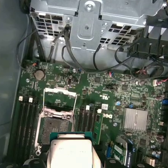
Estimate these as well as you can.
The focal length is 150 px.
Query: I'd like to know the width of the finned heat sink at pixel [135, 119]. (Unit: centimetres)
Result: 4.6 cm.
Query: Let me know the depth of the finned heat sink at pixel [135, 119]. (Unit: centimetres)
Result: 30.0 cm.
Query: How much distance separates the camera from the coin battery at pixel [40, 74] in centimetres?
Result: 31.4 cm.
